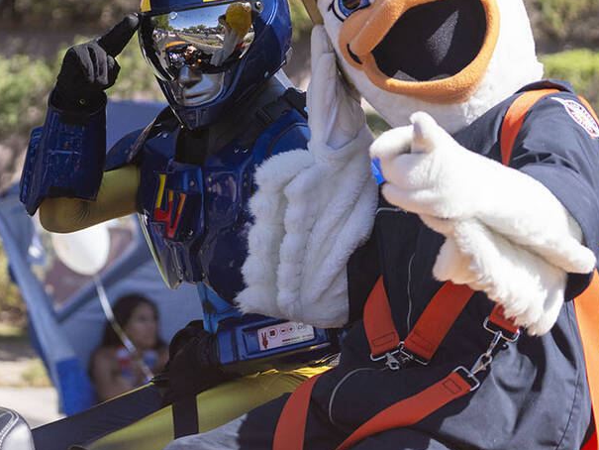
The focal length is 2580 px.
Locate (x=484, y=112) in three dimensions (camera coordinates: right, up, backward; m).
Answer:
(0.33, 0.20, -4.62)

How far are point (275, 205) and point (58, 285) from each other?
28.3 ft

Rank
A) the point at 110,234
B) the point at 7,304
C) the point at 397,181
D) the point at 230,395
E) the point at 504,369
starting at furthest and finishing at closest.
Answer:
the point at 7,304
the point at 110,234
the point at 230,395
the point at 504,369
the point at 397,181

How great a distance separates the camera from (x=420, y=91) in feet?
15.1

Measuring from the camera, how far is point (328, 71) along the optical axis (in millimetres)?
5047

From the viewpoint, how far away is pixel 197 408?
536cm

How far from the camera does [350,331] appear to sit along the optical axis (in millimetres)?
5057

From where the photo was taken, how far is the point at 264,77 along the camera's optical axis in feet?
18.4

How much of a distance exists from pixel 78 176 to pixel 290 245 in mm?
816

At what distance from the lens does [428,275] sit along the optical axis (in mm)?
4511

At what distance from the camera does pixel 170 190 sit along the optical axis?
5.66m

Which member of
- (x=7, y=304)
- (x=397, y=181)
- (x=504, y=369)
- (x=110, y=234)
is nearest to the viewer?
(x=397, y=181)

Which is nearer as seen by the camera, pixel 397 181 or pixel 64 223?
pixel 397 181

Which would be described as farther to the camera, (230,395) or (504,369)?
(230,395)

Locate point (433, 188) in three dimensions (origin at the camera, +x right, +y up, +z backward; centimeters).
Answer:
(19, 5, -366)

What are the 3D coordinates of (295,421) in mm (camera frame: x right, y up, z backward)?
(-7, -369, -4849)

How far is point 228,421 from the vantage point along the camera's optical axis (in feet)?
17.4

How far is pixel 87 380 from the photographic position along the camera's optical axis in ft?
43.1

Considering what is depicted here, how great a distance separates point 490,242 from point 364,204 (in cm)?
126

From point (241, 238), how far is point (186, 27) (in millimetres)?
453

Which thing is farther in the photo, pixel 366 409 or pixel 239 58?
pixel 239 58

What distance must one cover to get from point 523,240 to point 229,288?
1726 mm

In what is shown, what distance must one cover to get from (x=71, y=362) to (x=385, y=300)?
28.0 ft
